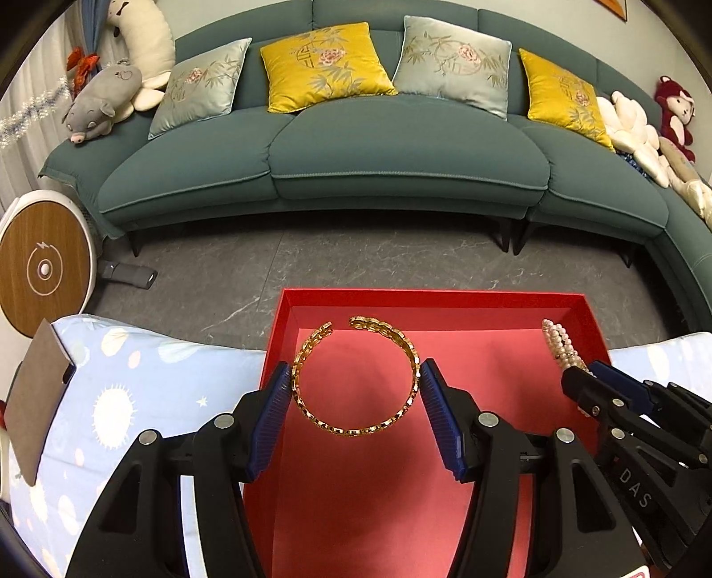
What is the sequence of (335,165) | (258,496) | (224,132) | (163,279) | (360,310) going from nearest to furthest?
1. (258,496)
2. (360,310)
3. (335,165)
4. (224,132)
5. (163,279)

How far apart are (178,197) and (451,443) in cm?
80.2

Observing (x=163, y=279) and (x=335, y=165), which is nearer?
(x=335, y=165)

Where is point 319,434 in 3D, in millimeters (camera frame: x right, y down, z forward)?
(-25, 90, 167)

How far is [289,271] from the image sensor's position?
2.612 ft

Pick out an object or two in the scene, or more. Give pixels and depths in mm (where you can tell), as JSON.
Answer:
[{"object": "green sofa", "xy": [401, 147], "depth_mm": 537}, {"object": "open gold chain-link bangle", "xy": [356, 376]}, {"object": "shallow red cardboard tray", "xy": [591, 319], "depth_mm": 158}]

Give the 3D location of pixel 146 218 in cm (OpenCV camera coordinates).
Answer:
(-68.5, -26.3, 67.5)

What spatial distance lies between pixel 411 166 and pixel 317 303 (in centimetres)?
48.6

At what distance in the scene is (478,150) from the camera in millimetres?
529

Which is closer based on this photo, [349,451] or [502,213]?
[349,451]

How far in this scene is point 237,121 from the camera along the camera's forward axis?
649mm

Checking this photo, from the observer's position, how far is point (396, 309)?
195 millimetres

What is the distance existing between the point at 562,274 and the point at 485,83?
0.708 meters

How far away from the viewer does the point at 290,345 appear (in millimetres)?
194

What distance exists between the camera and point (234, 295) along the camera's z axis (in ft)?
2.462

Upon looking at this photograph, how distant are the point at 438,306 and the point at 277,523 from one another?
0.611 feet

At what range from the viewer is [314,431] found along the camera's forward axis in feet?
0.551

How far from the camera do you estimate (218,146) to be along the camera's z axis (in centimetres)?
57.4
